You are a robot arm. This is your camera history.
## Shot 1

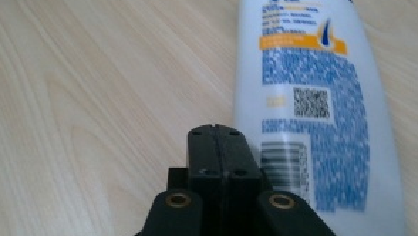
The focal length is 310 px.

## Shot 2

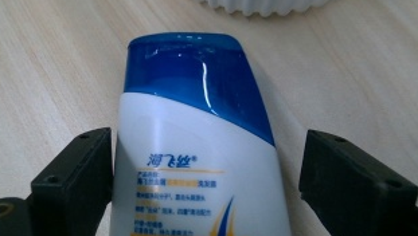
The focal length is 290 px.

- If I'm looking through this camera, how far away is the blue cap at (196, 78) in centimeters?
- 9.1 cm
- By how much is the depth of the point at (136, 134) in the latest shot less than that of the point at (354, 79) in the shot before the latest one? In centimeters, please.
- 3.8 cm
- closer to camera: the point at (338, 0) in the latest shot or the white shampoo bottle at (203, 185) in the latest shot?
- The white shampoo bottle at (203, 185) in the latest shot
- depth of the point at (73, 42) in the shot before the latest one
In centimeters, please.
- 19.4 cm
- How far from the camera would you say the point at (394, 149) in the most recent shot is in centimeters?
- 12.3 cm
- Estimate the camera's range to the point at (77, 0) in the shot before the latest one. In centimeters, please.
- 21.5 cm
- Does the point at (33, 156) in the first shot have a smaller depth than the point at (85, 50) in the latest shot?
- No
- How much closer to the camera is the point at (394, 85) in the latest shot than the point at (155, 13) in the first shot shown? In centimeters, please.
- 7.1 cm
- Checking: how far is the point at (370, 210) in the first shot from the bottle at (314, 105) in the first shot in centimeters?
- 4.1 cm
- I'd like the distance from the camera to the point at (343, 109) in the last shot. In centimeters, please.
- 12.6 cm
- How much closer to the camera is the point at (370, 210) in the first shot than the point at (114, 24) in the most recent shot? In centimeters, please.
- 2.2 cm
